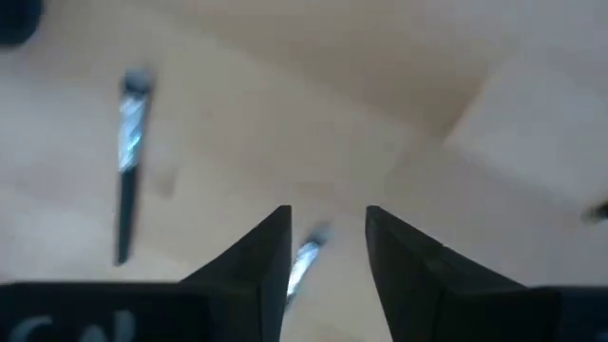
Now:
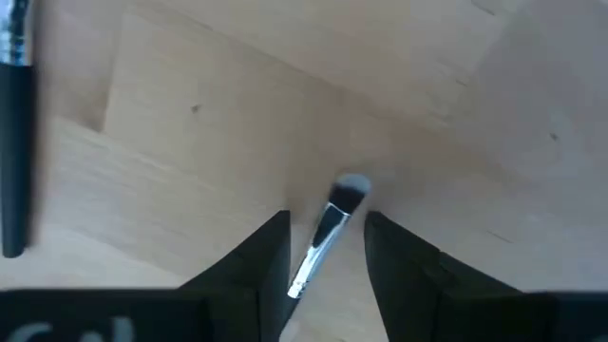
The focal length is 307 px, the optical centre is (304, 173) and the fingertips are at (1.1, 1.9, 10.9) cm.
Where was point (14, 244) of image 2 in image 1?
[119, 258]
